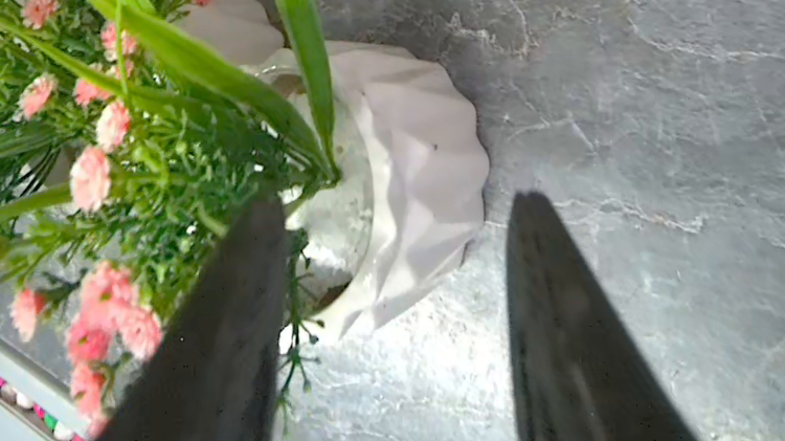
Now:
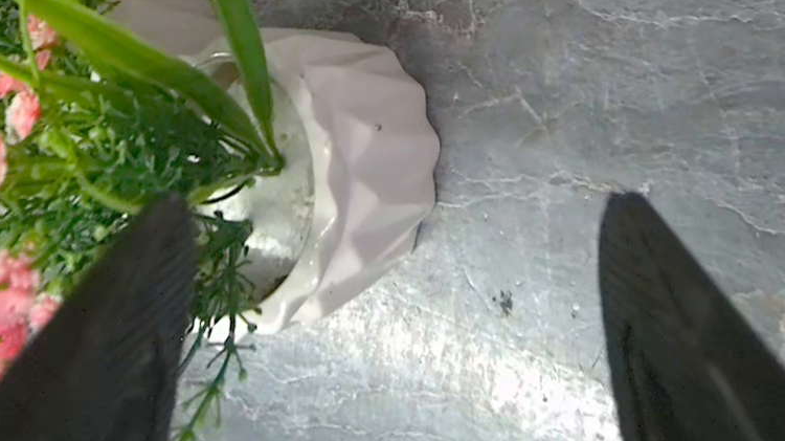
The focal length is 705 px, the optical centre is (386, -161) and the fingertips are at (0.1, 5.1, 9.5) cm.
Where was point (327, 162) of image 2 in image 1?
[387, 180]
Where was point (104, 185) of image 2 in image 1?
[190, 200]
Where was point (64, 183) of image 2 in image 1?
[154, 196]
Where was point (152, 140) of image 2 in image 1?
[230, 155]
